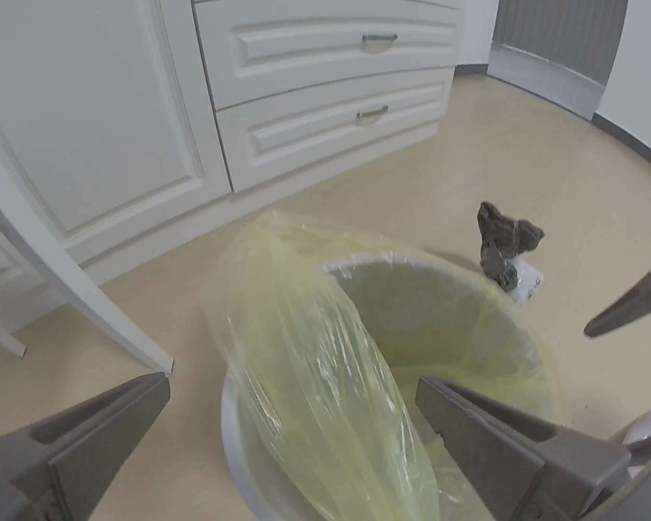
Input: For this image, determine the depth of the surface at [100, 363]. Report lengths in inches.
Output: Its depth is about 14.5 in.
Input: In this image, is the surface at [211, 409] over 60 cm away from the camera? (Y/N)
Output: N.
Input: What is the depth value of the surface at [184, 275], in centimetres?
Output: Depth: 50.2 cm.
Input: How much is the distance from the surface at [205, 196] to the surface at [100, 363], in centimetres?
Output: Around 37.8 cm, point to point.
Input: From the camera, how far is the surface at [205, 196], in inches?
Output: Its depth is about 19.8 in.
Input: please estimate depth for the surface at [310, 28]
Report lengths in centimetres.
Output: 39.8 cm.
